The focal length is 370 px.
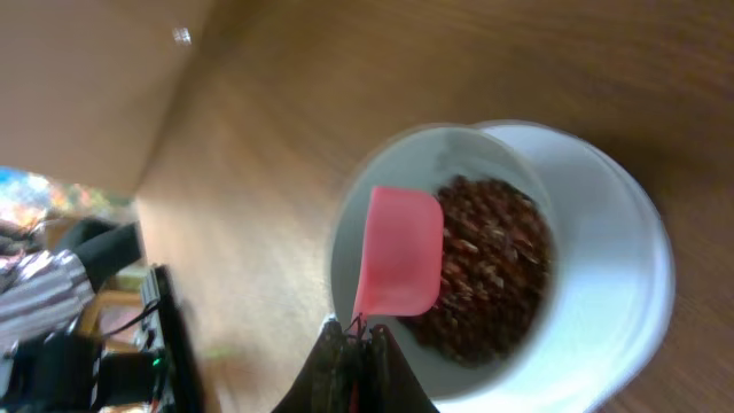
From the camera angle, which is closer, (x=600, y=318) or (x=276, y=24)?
(x=600, y=318)

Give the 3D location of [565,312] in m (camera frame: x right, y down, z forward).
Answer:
(0.088, 0.047, 0.161)

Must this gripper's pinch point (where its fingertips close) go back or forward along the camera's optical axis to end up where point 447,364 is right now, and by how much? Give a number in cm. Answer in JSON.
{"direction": "forward", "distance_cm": 8.6}

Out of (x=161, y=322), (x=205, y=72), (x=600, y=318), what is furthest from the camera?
(x=205, y=72)

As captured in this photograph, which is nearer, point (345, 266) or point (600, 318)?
point (600, 318)

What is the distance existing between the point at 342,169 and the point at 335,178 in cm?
1.2

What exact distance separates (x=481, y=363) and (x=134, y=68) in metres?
0.876

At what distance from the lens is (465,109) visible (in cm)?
27.1

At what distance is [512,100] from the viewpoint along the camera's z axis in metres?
0.246

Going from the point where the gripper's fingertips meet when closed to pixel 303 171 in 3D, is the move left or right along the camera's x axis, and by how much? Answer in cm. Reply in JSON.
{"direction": "left", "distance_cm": 6.4}

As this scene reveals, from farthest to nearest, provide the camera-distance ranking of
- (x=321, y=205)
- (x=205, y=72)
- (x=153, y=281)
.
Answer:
(x=205, y=72)
(x=153, y=281)
(x=321, y=205)

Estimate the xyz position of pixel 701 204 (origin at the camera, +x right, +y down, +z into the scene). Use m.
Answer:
(0.154, -0.001, 0.168)

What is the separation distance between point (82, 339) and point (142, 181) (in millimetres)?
515

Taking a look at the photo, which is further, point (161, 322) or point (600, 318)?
point (161, 322)

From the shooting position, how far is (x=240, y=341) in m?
0.414

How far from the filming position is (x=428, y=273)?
4.11 inches

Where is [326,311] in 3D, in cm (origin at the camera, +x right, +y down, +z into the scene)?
(-3.3, 9.2, 32.6)

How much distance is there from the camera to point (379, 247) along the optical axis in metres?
0.104

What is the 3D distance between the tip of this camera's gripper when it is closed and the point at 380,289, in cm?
1.5

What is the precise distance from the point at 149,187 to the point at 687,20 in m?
0.880

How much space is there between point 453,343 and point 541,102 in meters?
0.156

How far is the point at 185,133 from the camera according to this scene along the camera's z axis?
2.332 feet

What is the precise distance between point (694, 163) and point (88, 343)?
0.559 m

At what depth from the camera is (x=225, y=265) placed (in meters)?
0.479

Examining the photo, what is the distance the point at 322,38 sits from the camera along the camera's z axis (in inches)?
17.03

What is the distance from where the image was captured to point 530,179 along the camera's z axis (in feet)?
0.482

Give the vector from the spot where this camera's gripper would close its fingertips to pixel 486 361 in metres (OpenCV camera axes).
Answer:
(0.057, 0.038, 0.078)
